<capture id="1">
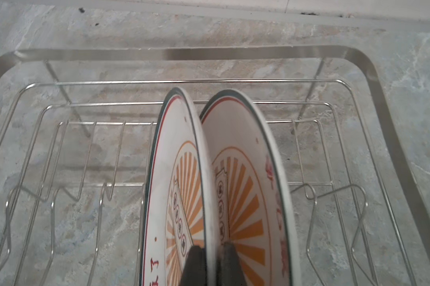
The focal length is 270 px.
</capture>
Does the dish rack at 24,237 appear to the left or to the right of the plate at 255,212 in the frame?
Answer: Left
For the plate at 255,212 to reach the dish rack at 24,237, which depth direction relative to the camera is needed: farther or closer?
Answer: Farther
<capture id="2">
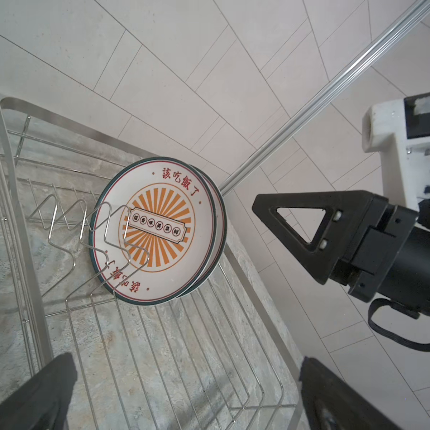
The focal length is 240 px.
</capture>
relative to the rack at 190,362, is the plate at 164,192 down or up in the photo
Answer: Up
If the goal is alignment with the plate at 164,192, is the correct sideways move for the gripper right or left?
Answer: Left
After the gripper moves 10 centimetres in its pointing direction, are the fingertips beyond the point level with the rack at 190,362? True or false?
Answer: False
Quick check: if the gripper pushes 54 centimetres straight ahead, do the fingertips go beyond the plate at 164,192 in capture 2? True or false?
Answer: True
